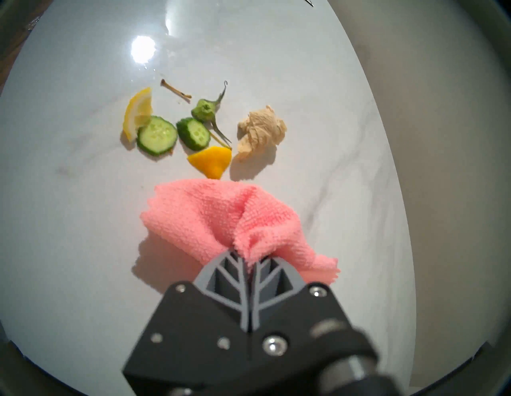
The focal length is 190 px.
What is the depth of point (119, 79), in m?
0.13
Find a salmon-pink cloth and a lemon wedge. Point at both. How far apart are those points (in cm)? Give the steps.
Salmon-pink cloth: at (221, 215), depth ~ 11.6 cm
Lemon wedge: at (137, 111), depth ~ 12.0 cm
Difference across the image ~ 8.9 cm
Depth difference = 12.0 - 11.6 = 0.4 cm
Total distance = sqrt(difference across the image**2 + depth difference**2) = sqrt(8.9**2 + 0.4**2) = 8.9 cm
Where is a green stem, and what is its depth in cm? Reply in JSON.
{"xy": [206, 110], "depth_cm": 16.1}
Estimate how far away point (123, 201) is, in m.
0.12
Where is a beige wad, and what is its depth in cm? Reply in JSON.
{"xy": [261, 129], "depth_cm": 17.3}
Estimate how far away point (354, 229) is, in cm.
30.9
